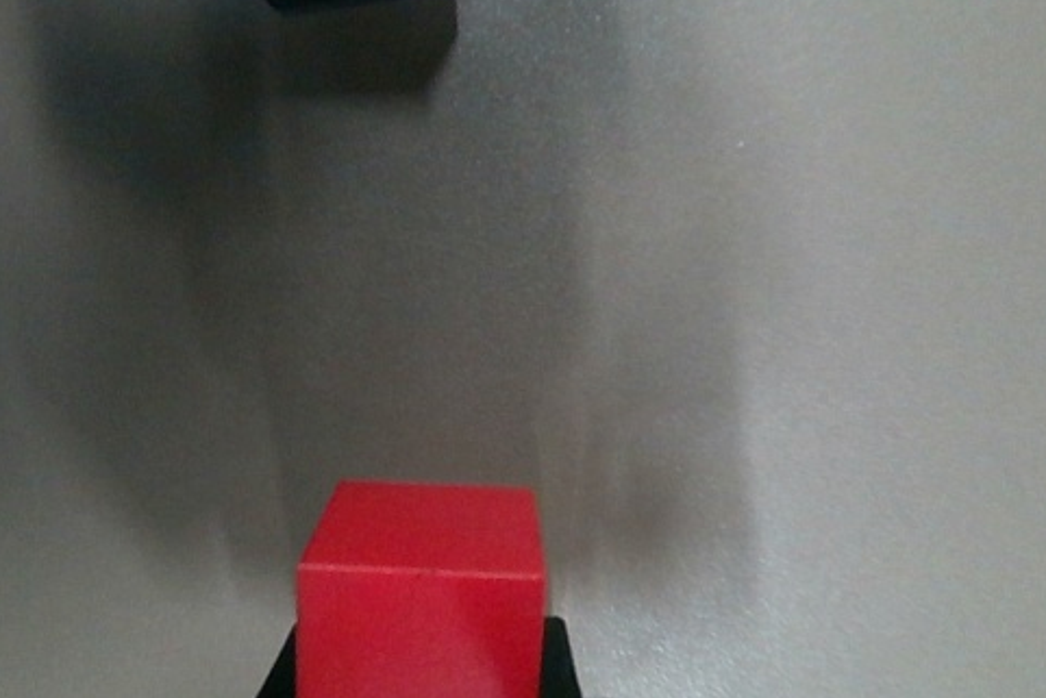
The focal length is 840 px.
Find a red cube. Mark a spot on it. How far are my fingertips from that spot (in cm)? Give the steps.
Where the fingertips would meet: pixel (428, 664), depth ~ 16.4 cm
Red cube: pixel (422, 577), depth ~ 11.7 cm
Forward = object depth - fingertip depth = 11.7 - 16.4 = -4.7 cm
Right of the fingertips ~ 0.2 cm
Down from the fingertips ~ -2.9 cm
Distance = sqrt(forward**2 + right**2 + down**2) = sqrt((-4.7)**2 + 0.2**2 + (-2.9)**2) = 5.5 cm
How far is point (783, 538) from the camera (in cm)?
16.7
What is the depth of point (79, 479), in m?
0.175
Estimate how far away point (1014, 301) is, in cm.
16.1
